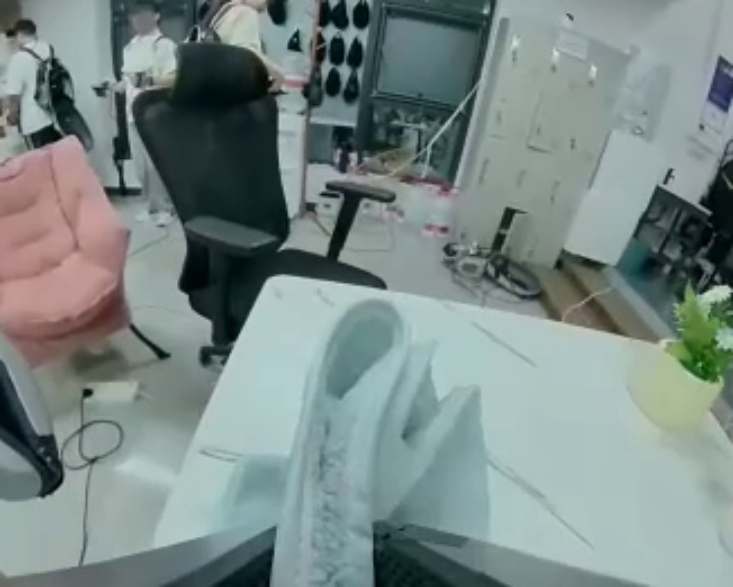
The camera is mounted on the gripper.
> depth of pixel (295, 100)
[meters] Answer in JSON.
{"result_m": 2.27}
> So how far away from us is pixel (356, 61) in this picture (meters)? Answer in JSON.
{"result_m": 2.83}
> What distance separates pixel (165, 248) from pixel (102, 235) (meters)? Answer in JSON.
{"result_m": 1.21}
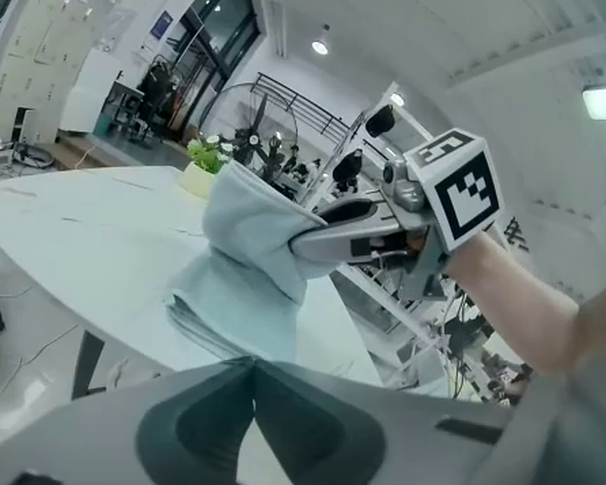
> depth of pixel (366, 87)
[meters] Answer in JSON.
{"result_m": 6.23}
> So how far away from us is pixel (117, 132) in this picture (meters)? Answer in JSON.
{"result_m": 2.26}
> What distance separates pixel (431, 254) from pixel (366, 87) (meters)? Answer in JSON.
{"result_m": 8.26}
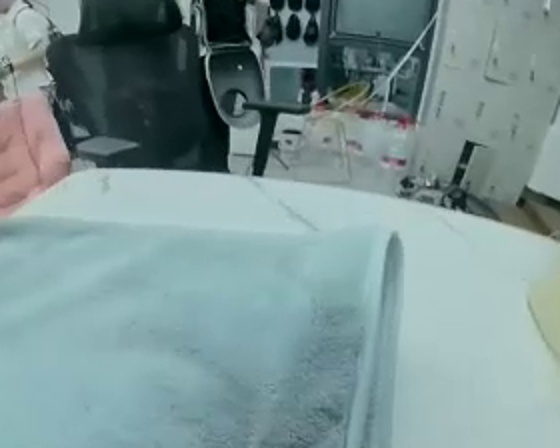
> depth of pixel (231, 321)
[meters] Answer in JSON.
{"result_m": 0.14}
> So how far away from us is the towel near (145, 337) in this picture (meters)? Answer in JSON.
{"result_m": 0.13}
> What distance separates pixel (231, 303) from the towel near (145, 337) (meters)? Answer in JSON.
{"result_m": 0.05}
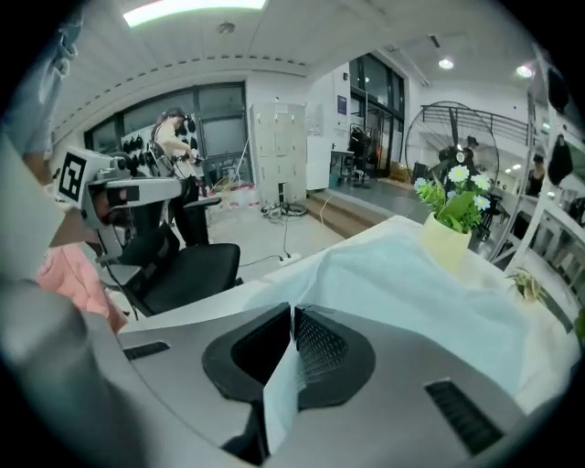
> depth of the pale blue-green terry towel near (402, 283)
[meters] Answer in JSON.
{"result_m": 0.17}
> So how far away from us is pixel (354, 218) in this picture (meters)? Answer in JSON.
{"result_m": 1.82}
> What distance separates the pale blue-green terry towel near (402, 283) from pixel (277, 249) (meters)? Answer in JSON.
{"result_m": 1.42}
